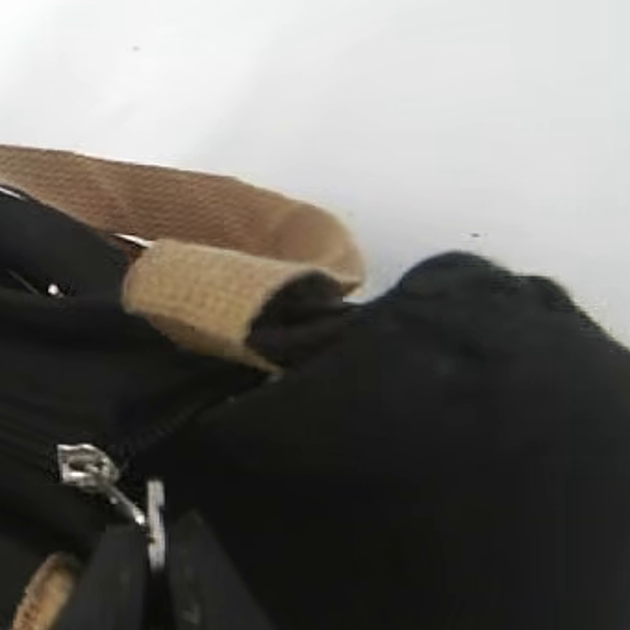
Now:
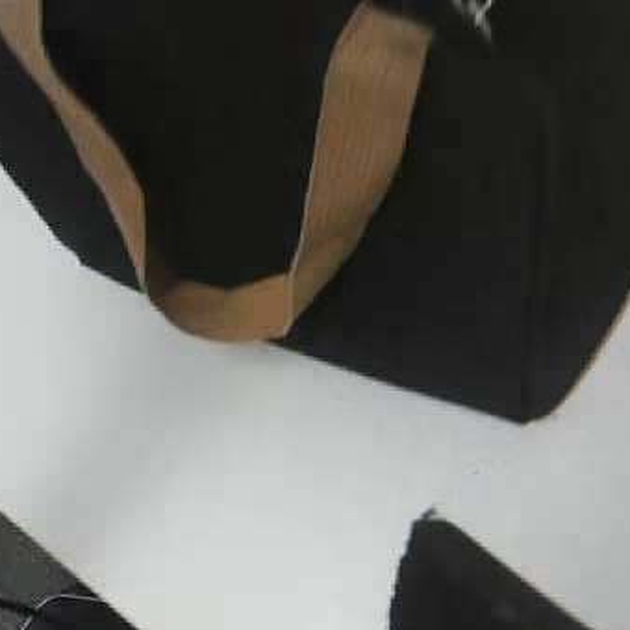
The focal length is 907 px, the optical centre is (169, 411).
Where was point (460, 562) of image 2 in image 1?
on the gripper
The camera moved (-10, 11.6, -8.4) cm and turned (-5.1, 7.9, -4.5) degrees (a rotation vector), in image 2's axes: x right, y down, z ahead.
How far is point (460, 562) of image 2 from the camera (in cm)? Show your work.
In image 1: it moves with the camera, so can't triangulate
Depth by eye ~ 10.4 cm
